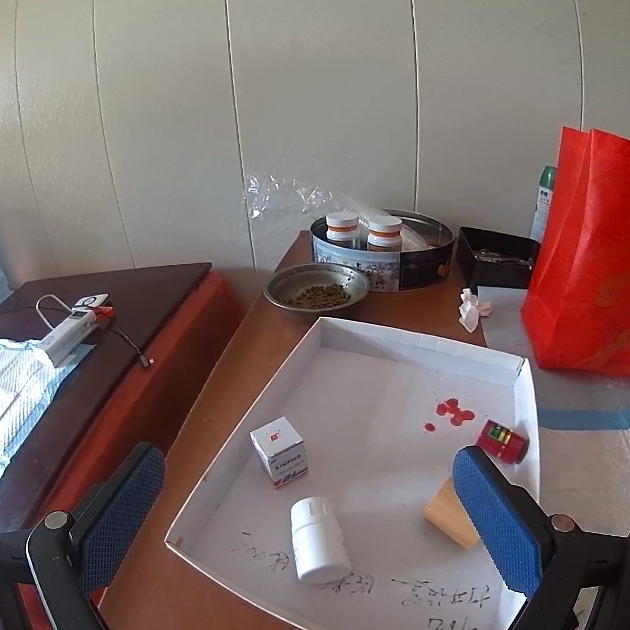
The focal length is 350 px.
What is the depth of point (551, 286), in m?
0.341
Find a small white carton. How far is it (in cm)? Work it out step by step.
Position in the image: (279, 445)
Endpoints: (261, 461), (302, 441)
Size in the image = √((302 - 261)² + (461 - 441)²) = 46 px
True size ≈ 3.5 cm
Distance from the camera = focal length · true size / size in the image = 350 · 3.5 / 46 = 26.6 cm
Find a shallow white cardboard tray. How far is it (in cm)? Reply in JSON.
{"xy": [361, 391], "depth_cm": 36.6}
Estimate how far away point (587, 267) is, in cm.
27.0
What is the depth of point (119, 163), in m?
0.727
